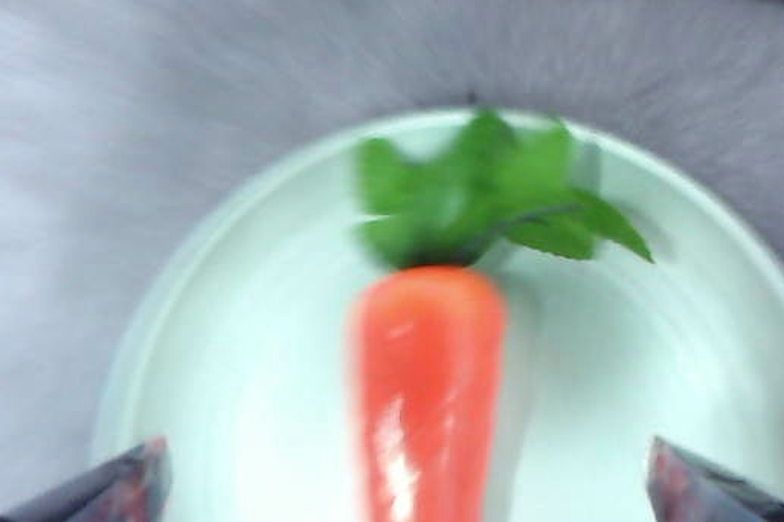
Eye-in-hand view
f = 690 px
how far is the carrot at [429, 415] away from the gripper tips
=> approximately 0.040 m
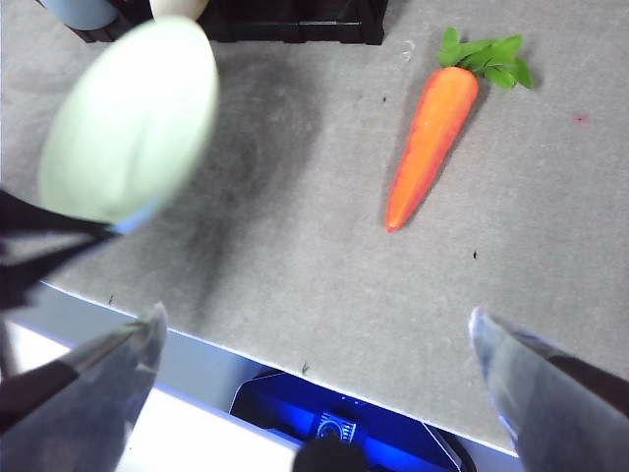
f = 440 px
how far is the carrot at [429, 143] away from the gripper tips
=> approximately 0.252 m
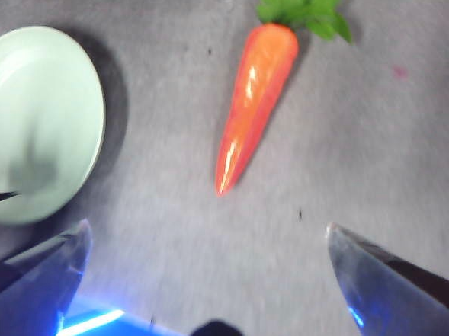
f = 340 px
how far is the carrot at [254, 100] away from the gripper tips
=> approximately 0.162 m
